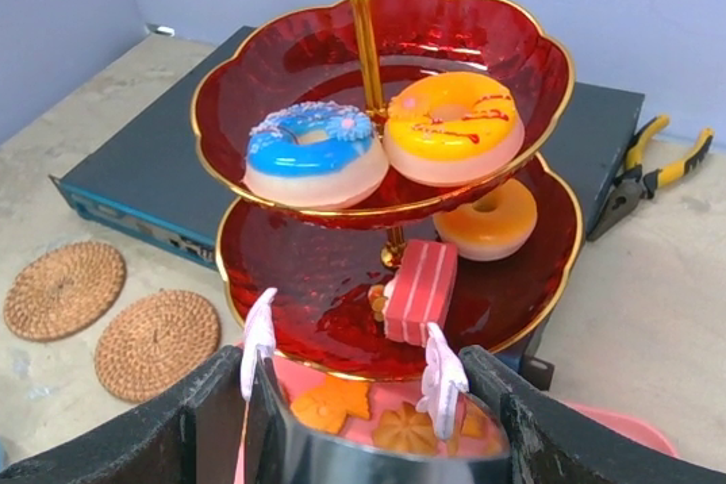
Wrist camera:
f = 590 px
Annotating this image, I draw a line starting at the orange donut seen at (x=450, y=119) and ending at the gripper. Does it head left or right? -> left
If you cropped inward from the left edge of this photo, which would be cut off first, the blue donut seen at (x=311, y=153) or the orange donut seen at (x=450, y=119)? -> the blue donut
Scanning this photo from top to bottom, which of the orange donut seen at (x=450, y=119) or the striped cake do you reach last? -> the striped cake
